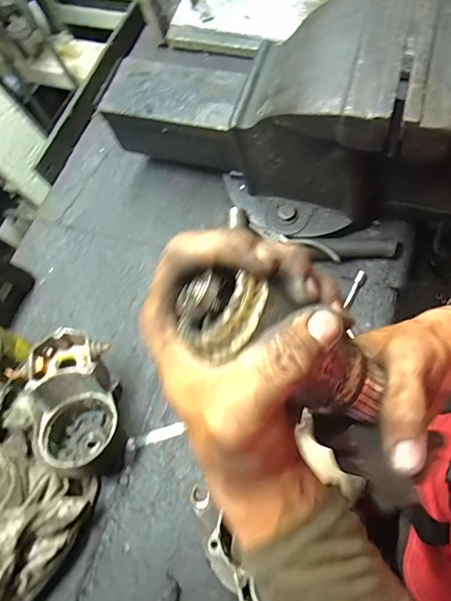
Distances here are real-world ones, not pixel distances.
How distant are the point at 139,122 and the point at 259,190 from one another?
0.628ft

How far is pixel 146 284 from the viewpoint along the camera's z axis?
67.8 centimetres

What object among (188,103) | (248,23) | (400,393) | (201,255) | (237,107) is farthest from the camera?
(248,23)

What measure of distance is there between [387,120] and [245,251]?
268 mm

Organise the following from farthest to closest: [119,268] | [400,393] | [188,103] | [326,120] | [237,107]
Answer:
[119,268], [188,103], [237,107], [326,120], [400,393]

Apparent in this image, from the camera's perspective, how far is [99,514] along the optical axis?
591 millimetres

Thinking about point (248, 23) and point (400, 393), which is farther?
point (248, 23)

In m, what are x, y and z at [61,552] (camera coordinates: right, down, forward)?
(-0.167, 0.261, 0.540)

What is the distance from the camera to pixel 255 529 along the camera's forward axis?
23.9 cm

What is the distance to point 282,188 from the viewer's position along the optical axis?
598 mm

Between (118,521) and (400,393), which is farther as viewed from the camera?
(118,521)

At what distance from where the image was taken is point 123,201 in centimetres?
73.1

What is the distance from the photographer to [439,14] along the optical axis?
1.249 feet

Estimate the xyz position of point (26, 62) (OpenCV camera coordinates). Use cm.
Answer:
(-43.2, -53.6, 97.7)

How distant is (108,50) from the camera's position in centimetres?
78.6

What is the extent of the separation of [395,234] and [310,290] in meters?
0.462

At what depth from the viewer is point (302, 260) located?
198 mm

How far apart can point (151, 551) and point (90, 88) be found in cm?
73.5

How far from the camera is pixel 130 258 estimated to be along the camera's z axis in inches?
27.34

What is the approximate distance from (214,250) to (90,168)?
65.9 centimetres

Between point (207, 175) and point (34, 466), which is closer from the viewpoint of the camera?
point (34, 466)

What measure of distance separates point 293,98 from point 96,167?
0.443m

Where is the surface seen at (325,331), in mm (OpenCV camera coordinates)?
(44, 12, 184)
